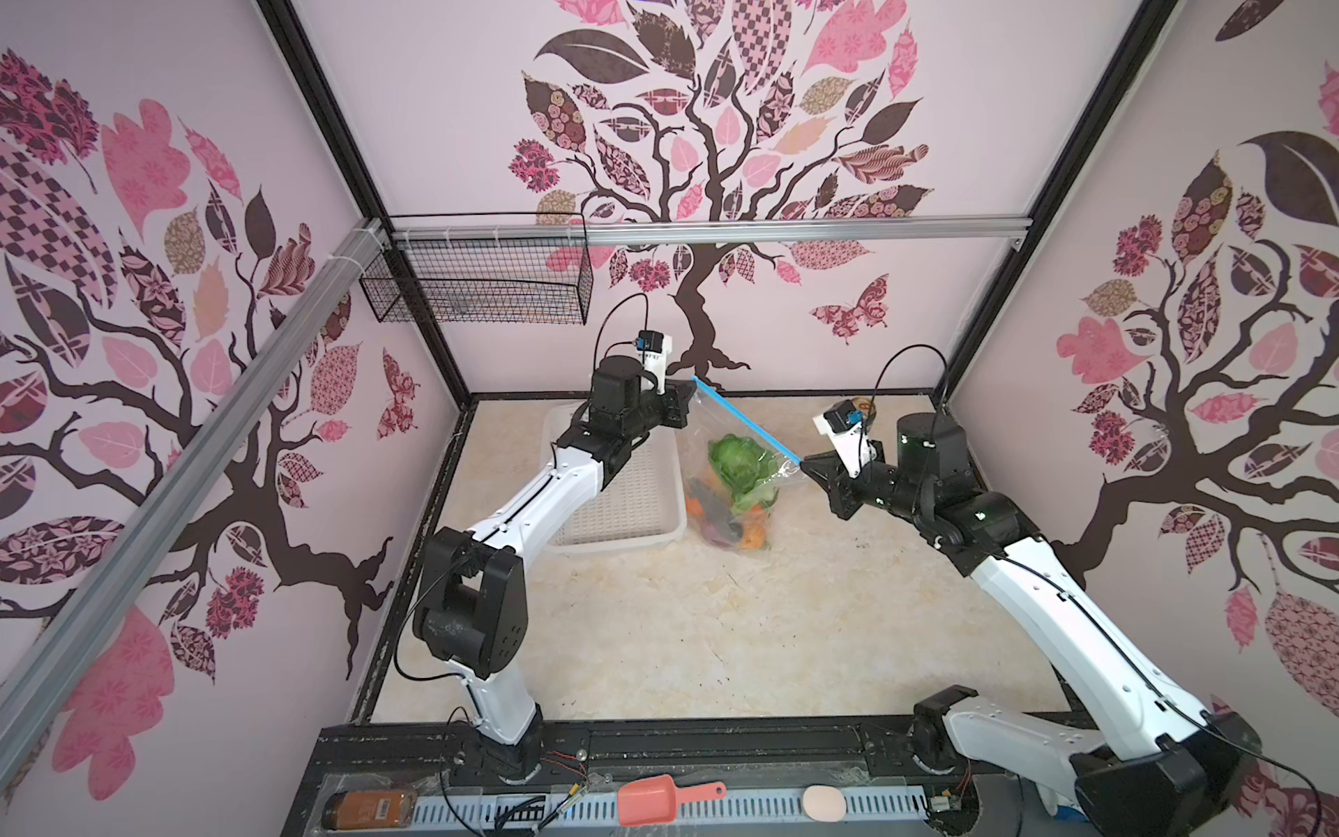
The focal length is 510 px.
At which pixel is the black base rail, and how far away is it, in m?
(888, 755), 0.748 m
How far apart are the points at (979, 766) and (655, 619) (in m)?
0.534
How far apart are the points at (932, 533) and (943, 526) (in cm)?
1.6
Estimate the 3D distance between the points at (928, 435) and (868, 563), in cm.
49.4
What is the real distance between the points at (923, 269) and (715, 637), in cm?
84.2
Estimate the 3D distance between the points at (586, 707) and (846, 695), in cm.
41.9
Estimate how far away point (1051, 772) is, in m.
0.499
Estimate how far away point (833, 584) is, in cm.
93.4
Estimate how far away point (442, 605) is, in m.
0.487
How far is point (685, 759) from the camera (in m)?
0.769
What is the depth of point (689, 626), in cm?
88.7
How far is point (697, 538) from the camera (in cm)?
97.7
